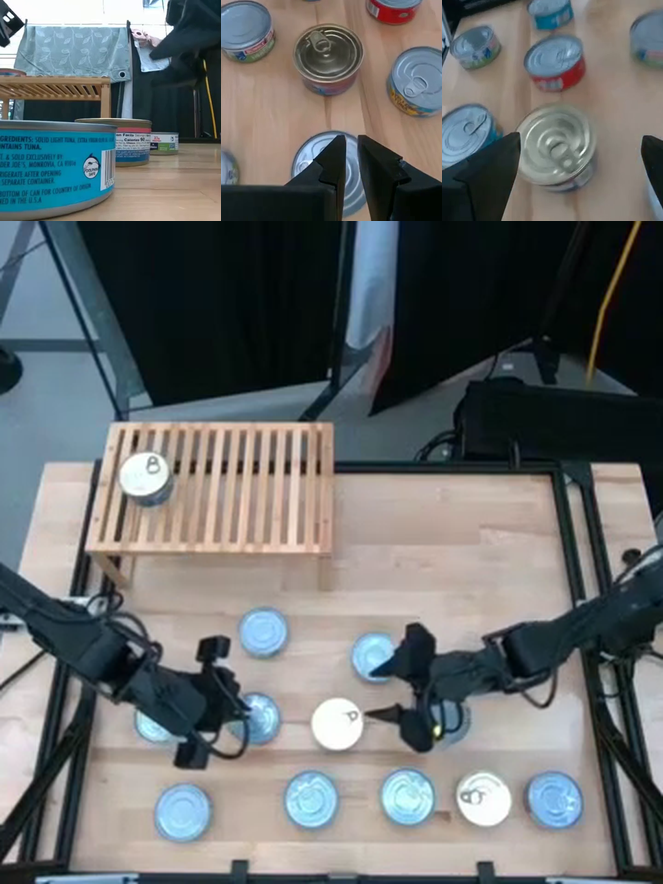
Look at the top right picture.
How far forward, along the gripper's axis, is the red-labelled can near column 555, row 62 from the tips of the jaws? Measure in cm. 18.9 cm.
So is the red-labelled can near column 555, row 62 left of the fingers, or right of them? Left.
